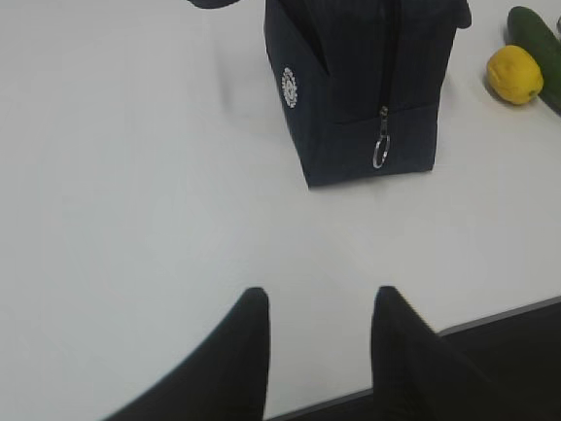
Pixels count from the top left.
Input: Could you estimate how far the bag is from the camera, in millimeters? Answer in JSON.
Output: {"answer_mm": 327}
Input: For a two-finger grasp, how wide is the lemon, in millimeters? Answer in JSON.
Output: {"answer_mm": 61}
Input: Can you estimate how far the bag at (360, 74) is from the lemon at (514, 73), in millimeters? Answer in JSON.
Output: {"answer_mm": 223}
